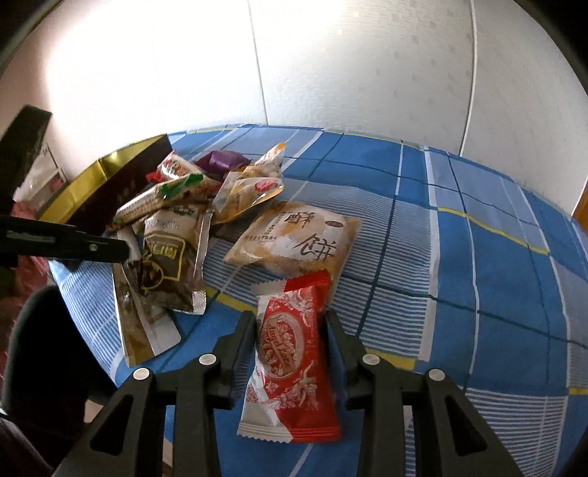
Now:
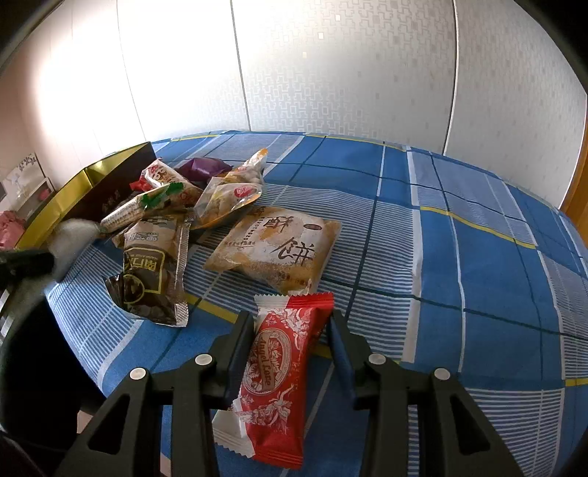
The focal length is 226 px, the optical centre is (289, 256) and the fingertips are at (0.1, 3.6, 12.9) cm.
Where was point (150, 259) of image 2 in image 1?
[170, 246]
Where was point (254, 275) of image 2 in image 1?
[275, 270]
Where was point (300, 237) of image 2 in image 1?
[322, 234]
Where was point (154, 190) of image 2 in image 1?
[173, 180]
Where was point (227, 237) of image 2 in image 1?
[248, 231]
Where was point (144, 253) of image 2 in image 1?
[164, 240]
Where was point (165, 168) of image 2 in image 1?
[179, 163]
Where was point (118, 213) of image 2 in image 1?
[135, 203]
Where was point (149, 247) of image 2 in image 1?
[170, 234]
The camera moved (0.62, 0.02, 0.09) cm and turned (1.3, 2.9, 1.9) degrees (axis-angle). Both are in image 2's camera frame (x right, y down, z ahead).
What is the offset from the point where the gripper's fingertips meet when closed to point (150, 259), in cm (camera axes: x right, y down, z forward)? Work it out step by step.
In image 1: (170, 246)
Lens distortion: too large to triangulate
Estimated depth ≈ 14.1 cm
Right of the camera ≈ -10.0 cm
Down from the camera ≈ 0.2 cm
From the fingertips = (right, down, depth) - fingertips = (-10.0, 0.2, 14.1) - (0.1, 3.6, 12.9) = (-10.1, -3.4, 1.2) cm
Between the fingers? no
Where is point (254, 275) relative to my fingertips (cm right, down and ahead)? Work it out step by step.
In image 1: (275, 270)
Lens distortion: small
Without the rotation = (275, 270) rotated by (-1.3, -2.9, -1.9) degrees = (264, 276)
Disparity in x = 264 - 254 = 10 px
Pixels from centre = 264 - 289 = -25 px
Depth = (focal length × move right - pixels from centre × move ahead) / disparity = (226 × 0.62 - (-25) × 0.09) / 10 = (140.12 - (-2.25)) / 10 = 142.37 / 10 = 14.2 cm
Right of the camera = (x - centre x) × depth / focal length = (254 - 289) × 14.2 / 226 = -2.2 cm
Down from the camera = (y - centre y) × depth / focal length = (275 - 256) × 14.2 / 226 = 1.2 cm
From the fingertips = (right, down, depth) - fingertips = (-2.2, 1.2, 14.2) - (0.1, 3.6, 12.9) = (-2.3, -2.4, 1.3) cm
Between the fingers? no
